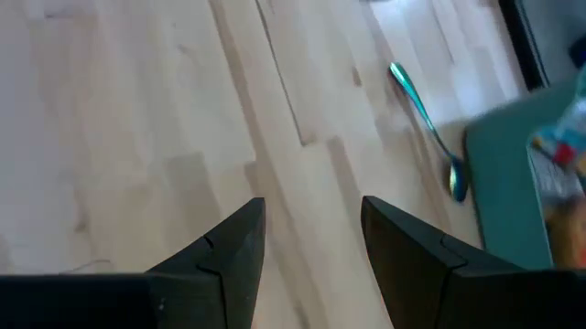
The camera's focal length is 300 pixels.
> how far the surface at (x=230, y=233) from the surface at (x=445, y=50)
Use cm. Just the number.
38.5
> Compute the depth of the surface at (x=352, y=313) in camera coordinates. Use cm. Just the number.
27.1
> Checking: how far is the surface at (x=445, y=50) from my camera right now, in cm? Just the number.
36.3
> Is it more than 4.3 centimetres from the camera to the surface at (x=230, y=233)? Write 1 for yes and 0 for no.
1
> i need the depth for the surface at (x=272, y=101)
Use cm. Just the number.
27.1
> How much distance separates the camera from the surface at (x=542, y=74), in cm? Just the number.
40.1
